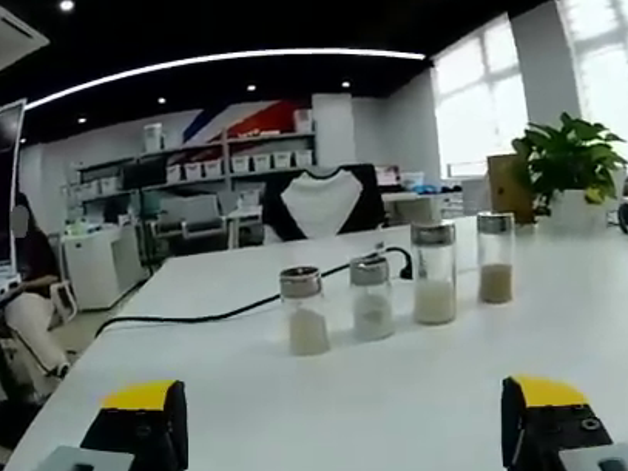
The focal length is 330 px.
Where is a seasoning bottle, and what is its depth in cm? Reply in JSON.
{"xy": [434, 240], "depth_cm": 35.9}
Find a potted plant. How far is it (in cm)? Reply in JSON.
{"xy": [571, 159], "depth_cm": 76.8}
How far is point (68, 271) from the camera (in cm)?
224.7
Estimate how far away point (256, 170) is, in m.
4.765
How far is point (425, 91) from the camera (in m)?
4.224
